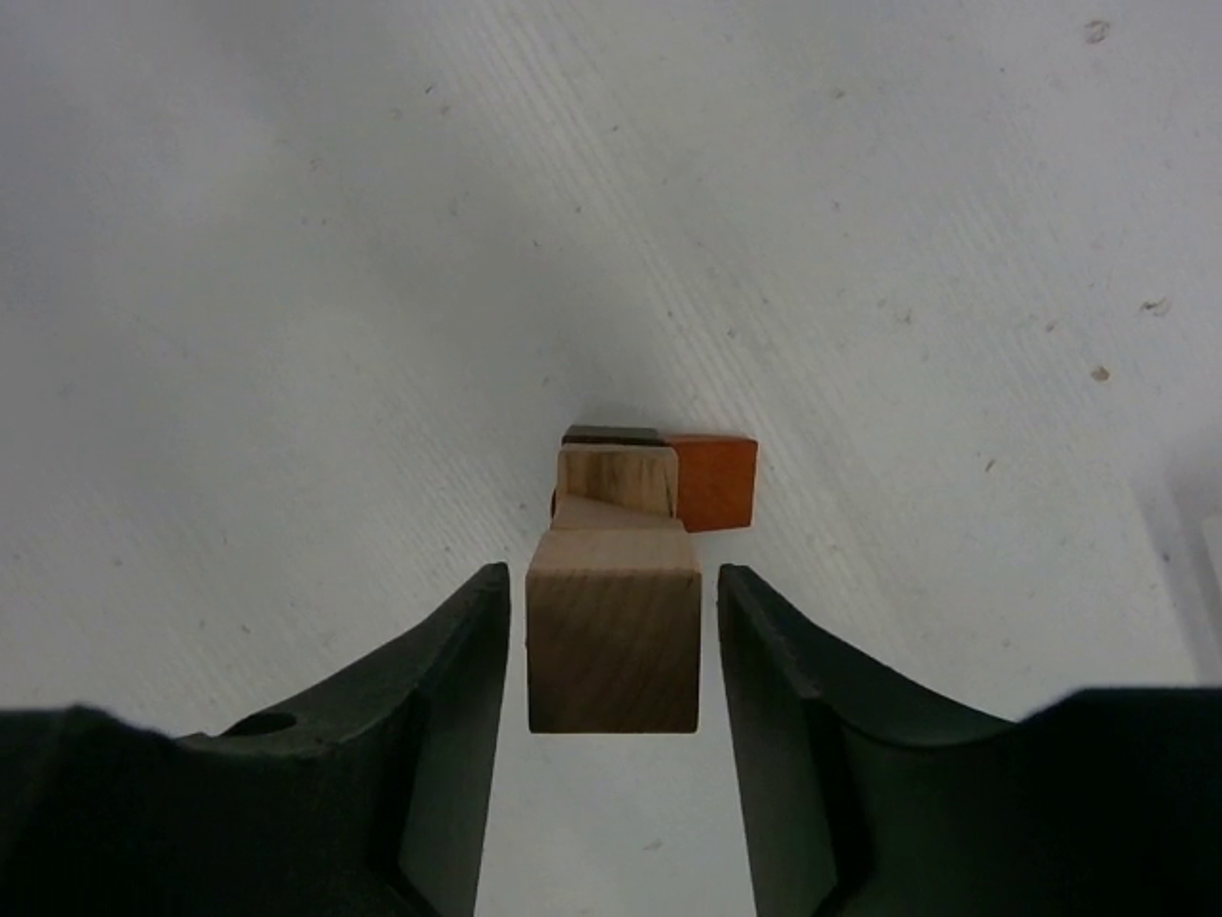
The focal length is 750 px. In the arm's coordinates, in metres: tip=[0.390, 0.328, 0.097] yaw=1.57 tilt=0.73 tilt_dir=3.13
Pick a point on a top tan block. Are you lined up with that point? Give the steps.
Top tan block: at (611, 660)
Where the gripper would land if lowered vertically: (619, 560)
Offset right in the image ≈ -0.001 m
Offset up in the image ≈ -0.011 m
Image right, in the arm's axes = (cos(yaw), sin(yaw)) = (cos(1.57), sin(1.57)) = (0.001, 1.000)
Image up, in the arm's axes = (-sin(yaw), cos(yaw)) = (-1.000, 0.001)
Move = offset right * image right + offset up * image up = -0.001 * (0.001, 1.000) + (-0.011) * (-1.000, 0.001) = (0.011, -0.001) m
Goal = tip + move = (0.390, 0.328) + (0.011, -0.001) = (0.401, 0.327) m
Length of the move = sqrt(0.011^2 + (-0.001)^2) = 0.011 m
Lined up (within 0.02 m)? 0.011 < 0.02, so yes
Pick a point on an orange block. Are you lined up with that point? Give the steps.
Orange block: at (711, 484)
Where the gripper would land if lowered vertically: (619, 560)
Offset right in the image ≈ 0.029 m
Offset up in the image ≈ 0.000 m
Image right, in the arm's axes = (cos(yaw), sin(yaw)) = (cos(1.57), sin(1.57)) = (0.001, 1.000)
Image up, in the arm's axes = (-sin(yaw), cos(yaw)) = (-1.000, 0.001)
Move = offset right * image right + offset up * image up = 0.029 * (0.001, 1.000) + 0.000 * (-1.000, 0.001) = (0.000, 0.029) m
Goal = tip + move = (0.390, 0.328) + (0.000, 0.029) = (0.390, 0.357) m
Length of the move = sqrt(0.000^2 + 0.029^2) = 0.029 m
Lined up (within 0.02 m)? 0.029 >= 0.02, so no
